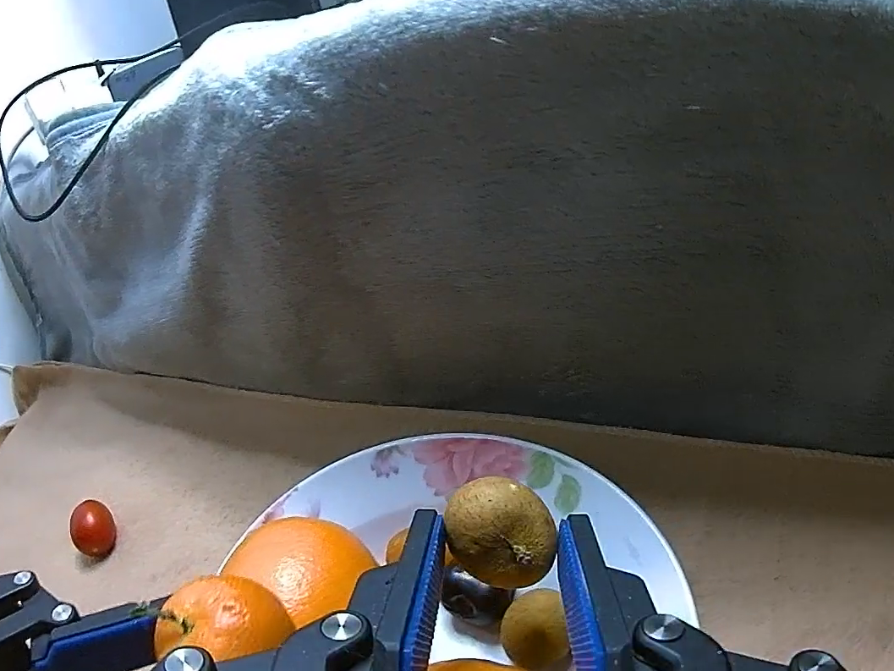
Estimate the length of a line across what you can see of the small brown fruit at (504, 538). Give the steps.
Physical span ≈ 2.9 cm
Edges: (475, 480), (528, 586)
Span in the image = √((528 - 475)² + (586 - 480)²) = 119 px
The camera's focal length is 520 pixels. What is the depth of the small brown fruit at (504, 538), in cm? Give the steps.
Distance = focal length · physical span / span in the image = 520 · 2.9 / 119 = 12.7 cm
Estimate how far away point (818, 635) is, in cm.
14.1
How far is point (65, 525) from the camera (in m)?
0.255
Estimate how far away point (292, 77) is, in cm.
14.3
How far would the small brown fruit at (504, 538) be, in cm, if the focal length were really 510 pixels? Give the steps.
Distance = focal length · physical span / span in the image = 510 · 2.9 / 119 = 12.4 cm
